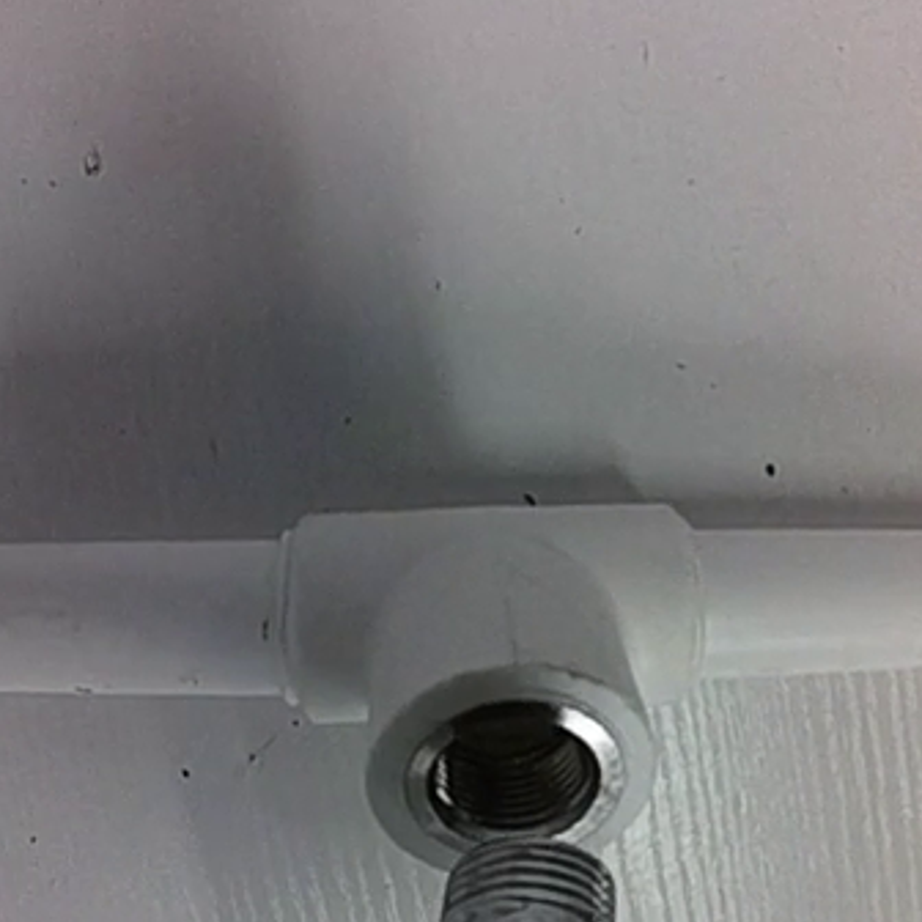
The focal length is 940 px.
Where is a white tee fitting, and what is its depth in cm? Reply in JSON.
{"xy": [503, 646], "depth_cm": 10.9}
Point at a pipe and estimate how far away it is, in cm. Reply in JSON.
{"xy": [78, 618], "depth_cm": 14.6}
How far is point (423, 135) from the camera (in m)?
0.161
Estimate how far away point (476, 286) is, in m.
0.165
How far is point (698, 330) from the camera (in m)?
0.169
